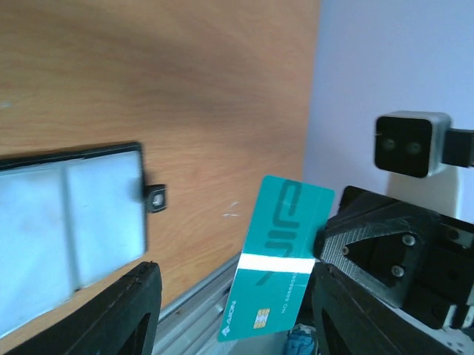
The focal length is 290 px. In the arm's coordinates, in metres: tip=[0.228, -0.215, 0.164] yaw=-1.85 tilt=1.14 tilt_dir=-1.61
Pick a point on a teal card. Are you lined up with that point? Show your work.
Teal card: pixel (292, 208)
Spot straight below the gripper: (1, 209)
Error right in the image ≈ 0.060 m
Error up in the image ≈ 0.005 m
Image right, in the arm's axes = (cos(yaw), sin(yaw)) = (cos(-1.85), sin(-1.85)) = (-0.276, -0.961)
Image up, in the arm's axes = (-sin(yaw), cos(yaw)) = (0.961, -0.276)
Move = error right · image right + error up · image up = 0.060 · (-0.276, -0.961) + 0.005 · (0.961, -0.276) = (-0.012, -0.059) m
Target = tip + move = (0.228, -0.215) + (-0.012, -0.059) = (0.216, -0.274) m
Distance to move = √((-0.012)² + (-0.059)²) = 0.060 m
Lined up (within 0.02 m)? 0.060 ≥ 0.02, so no
